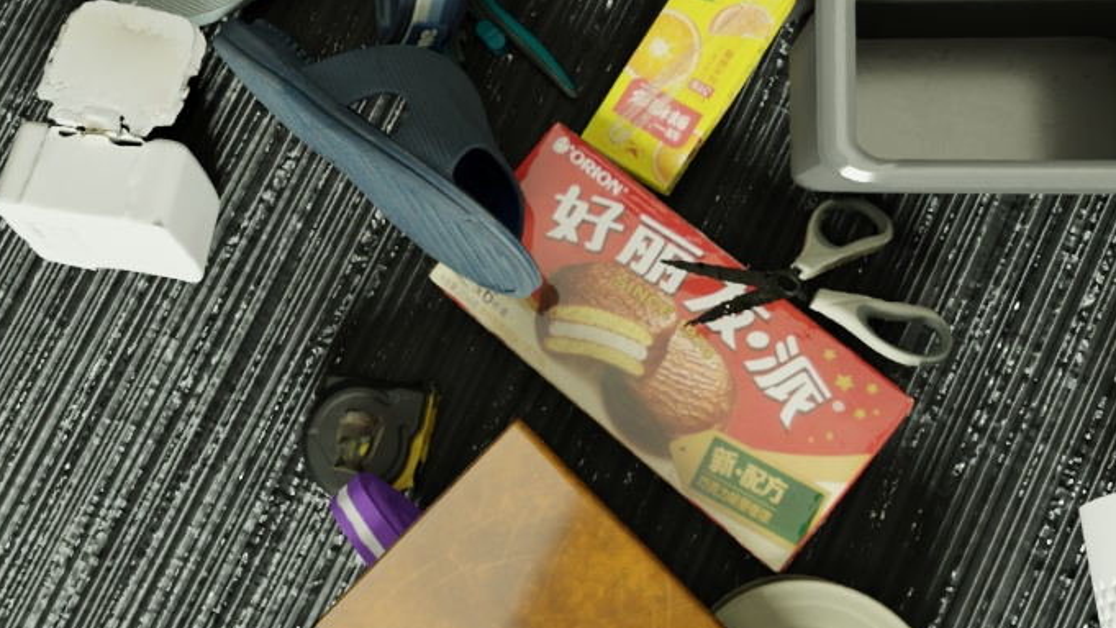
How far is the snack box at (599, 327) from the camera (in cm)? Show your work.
Edge pixels: (516, 172), (869, 464)
True span ~ 24.5 cm
Span in the image = sqrt((869 - 516)**2 + (464 - 172)**2) = 458 px
Focal length ~ 1500 px
Distance = focal length * true span / span in the image = 1500 * 24.5 / 458 = 80.2 cm
